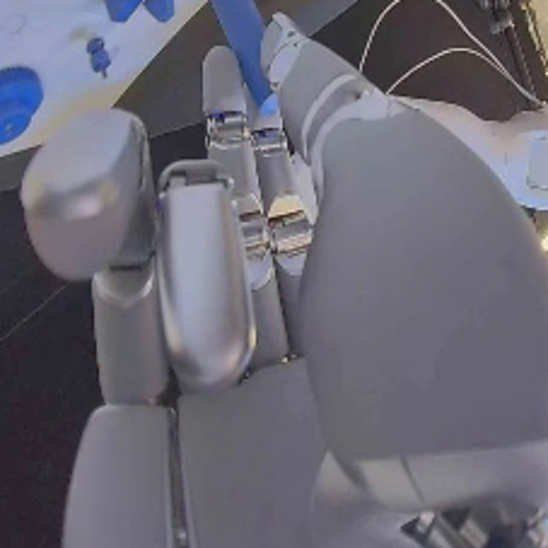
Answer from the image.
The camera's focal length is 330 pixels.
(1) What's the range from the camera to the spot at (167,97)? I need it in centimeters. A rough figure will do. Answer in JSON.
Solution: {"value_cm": 44}
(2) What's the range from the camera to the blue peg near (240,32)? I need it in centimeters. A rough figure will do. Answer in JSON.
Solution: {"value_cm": 12}
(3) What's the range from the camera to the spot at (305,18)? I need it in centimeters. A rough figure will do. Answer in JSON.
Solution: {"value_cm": 46}
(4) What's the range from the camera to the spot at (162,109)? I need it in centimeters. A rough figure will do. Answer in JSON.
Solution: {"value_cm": 47}
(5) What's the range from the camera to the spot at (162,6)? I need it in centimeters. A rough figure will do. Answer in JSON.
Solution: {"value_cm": 18}
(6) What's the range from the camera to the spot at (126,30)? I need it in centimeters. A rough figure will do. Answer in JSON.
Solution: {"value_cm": 22}
